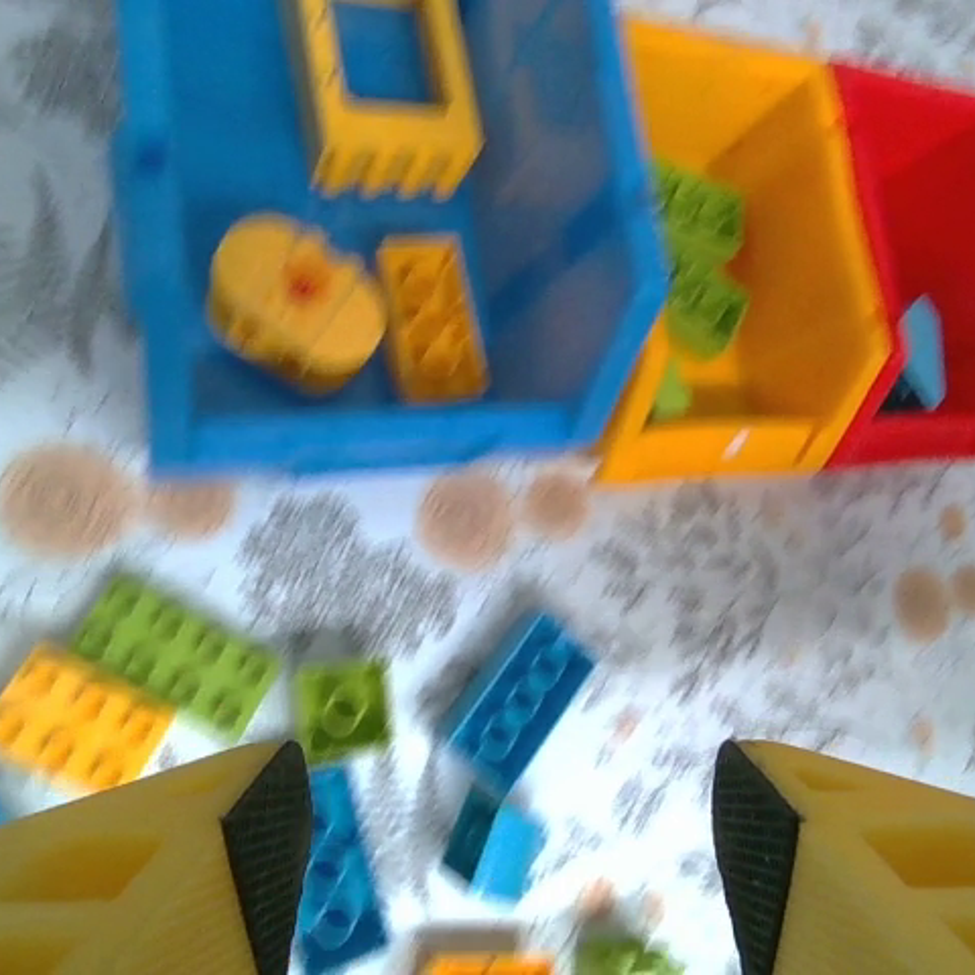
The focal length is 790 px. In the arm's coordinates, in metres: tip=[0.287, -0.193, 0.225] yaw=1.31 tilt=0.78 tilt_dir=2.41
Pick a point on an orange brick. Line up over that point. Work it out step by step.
Orange brick: at (68, 722)
Going straight down, the gripper lands at: (263, 709)
Gap right in the picture: about -0.061 m
Gap up in the picture: about -0.002 m
Picture right, in the arm's axes = (cos(yaw), sin(yaw)) = (cos(1.31), sin(1.31)) = (0.258, 0.966)
Picture up, in the arm's axes = (-sin(yaw), cos(yaw)) = (-0.966, 0.258)
Move = gap right * picture right + gap up * picture up = -0.061 * (0.258, 0.966) + (-0.002) * (-0.966, 0.258) = (-0.014, -0.059) m
Target = tip + move = (0.287, -0.193) + (-0.014, -0.059) = (0.273, -0.252) m
Length of the move = sqrt((-0.014)^2 + (-0.059)^2) = 0.061 m
Already lined up (within 0.02 m)? 0.061 >= 0.02, so no
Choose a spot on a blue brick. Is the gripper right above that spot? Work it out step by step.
Blue brick: at (504, 716)
Going straight down, the gripper lands at: (263, 709)
Gap right in the picture: about 0.085 m
Gap up in the picture: about -0.003 m
Picture right, in the arm's axes = (cos(yaw), sin(yaw)) = (cos(1.31), sin(1.31)) = (0.258, 0.966)
Picture up, in the arm's axes = (-sin(yaw), cos(yaw)) = (-0.966, 0.258)
Move = gap right * picture right + gap up * picture up = 0.085 * (0.258, 0.966) + (-0.003) * (-0.966, 0.258) = (0.025, 0.081) m
Target = tip + move = (0.287, -0.193) + (0.025, 0.081) = (0.312, -0.112) m
Length of the move = sqrt(0.025^2 + 0.081^2) = 0.085 m
Lined up (within 0.02 m)? 0.085 >= 0.02, so no
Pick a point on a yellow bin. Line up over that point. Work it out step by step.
Yellow bin: at (740, 112)
Going straight down, the gripper lands at: (263, 709)
Gap right in the picture: about 0.190 m
Gap up in the picture: about 0.262 m
Picture right, in the arm's axes = (cos(yaw), sin(yaw)) = (cos(1.31), sin(1.31)) = (0.258, 0.966)
Picture up, in the arm's axes = (-sin(yaw), cos(yaw)) = (-0.966, 0.258)
Move = gap right * picture right + gap up * picture up = 0.190 * (0.258, 0.966) + 0.262 * (-0.966, 0.258) = (-0.204, 0.251) m
Target = tip + move = (0.287, -0.193) + (-0.204, 0.251) = (0.083, 0.058) m
Length of the move = sqrt((-0.204)^2 + 0.251^2) = 0.323 m
Already lined up (within 0.02 m)? 0.323 >= 0.02, so no
